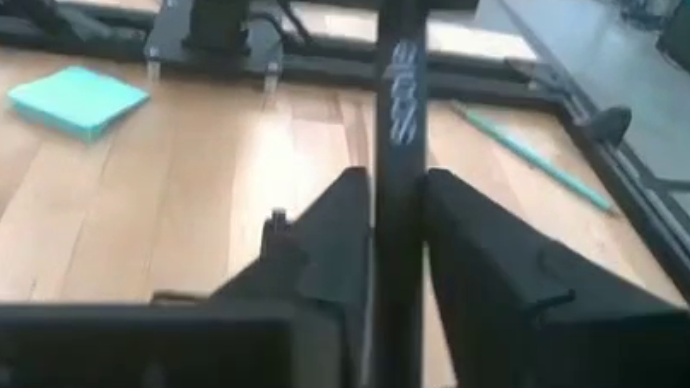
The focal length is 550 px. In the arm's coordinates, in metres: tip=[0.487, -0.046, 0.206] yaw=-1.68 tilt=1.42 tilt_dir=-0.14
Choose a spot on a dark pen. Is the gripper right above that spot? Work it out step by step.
Dark pen: pixel (397, 67)
Where the gripper would land: (397, 210)
Gap right in the picture ≈ -0.007 m
Gap up in the picture ≈ 0.007 m
Picture right, in the arm's axes = (cos(yaw), sin(yaw)) = (cos(-1.68), sin(-1.68)) = (-0.109, -0.994)
Picture up, in the arm's axes = (-sin(yaw), cos(yaw)) = (0.994, -0.109)
Move = gap right × picture right + gap up × picture up = -0.007 × (-0.109, -0.994) + 0.007 × (0.994, -0.109) = (0.008, 0.006) m
New position = tip + move = (0.487, -0.046) + (0.008, 0.006) = (0.495, -0.040) m
Length of the move = √(0.008² + 0.006²) = 0.010 m
Lined up (within 0.02 m)? 0.010 < 0.02, so yes
